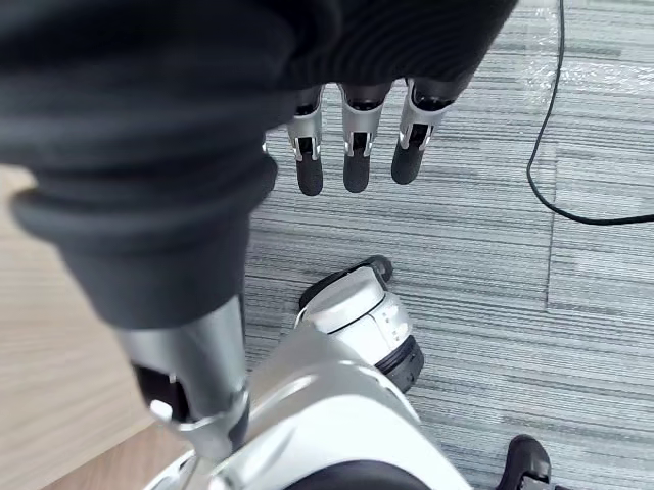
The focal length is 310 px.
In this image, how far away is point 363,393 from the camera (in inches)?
4.89

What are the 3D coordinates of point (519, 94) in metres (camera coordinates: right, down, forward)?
(0.396, -0.321, 0.604)

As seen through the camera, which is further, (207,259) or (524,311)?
(524,311)

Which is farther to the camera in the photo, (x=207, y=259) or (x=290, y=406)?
(x=290, y=406)

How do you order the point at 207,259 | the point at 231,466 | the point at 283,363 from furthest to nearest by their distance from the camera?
the point at 283,363 > the point at 231,466 > the point at 207,259

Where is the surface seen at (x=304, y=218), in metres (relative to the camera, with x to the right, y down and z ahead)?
(-0.028, -0.079, 0.630)

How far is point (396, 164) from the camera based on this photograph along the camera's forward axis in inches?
6.92

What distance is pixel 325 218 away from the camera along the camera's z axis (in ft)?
2.049

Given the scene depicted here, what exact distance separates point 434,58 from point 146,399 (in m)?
0.105

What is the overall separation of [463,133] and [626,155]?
0.297 m

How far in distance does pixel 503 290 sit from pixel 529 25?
542mm

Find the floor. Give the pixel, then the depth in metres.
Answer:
(572, 307), 0.548 metres

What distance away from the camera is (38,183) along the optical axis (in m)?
0.044

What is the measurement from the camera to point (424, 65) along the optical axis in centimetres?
7.3

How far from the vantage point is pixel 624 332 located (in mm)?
533

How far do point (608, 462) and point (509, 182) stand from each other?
51.7 cm

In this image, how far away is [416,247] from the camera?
0.595 meters

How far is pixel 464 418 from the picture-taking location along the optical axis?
1.802ft
